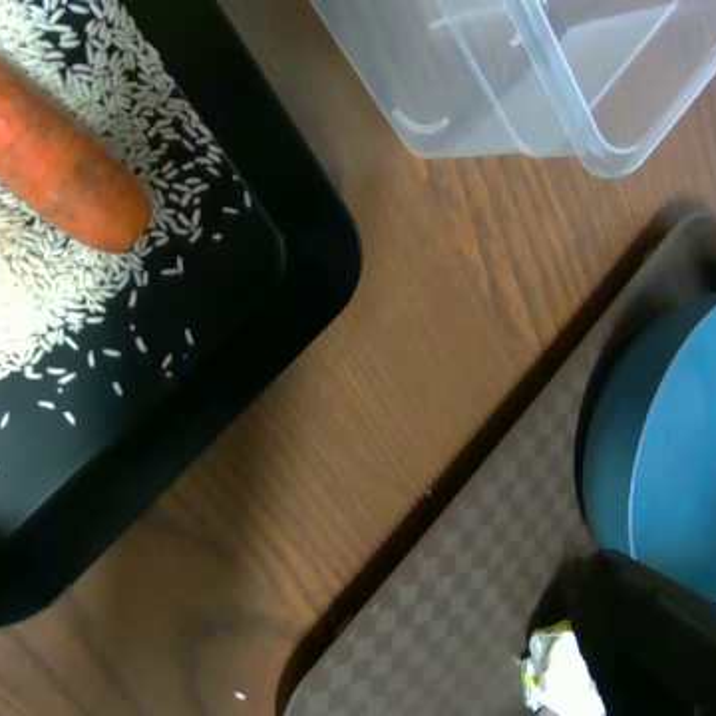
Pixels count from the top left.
Laterally, the carrot lies away from the gripper tips by 7.2 cm to the left.
Laterally, the black tray at column 32, row 524 lies away from the gripper tips by 8.5 cm to the left.
Laterally, the pale blue bowl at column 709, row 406 lies away from the gripper tips by 29.2 cm to the right.
